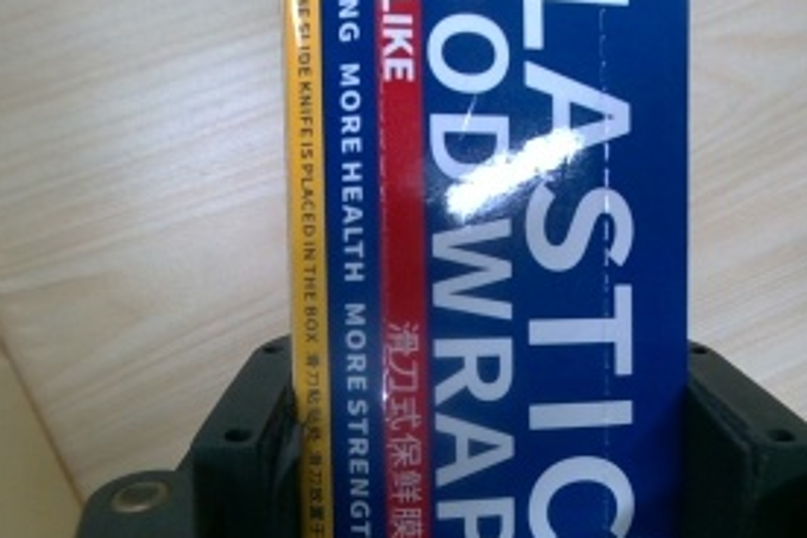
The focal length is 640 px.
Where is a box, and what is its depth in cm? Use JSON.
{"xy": [486, 100], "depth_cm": 8.3}
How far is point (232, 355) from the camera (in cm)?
24.5
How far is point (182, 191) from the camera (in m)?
0.231
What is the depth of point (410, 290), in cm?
8.3
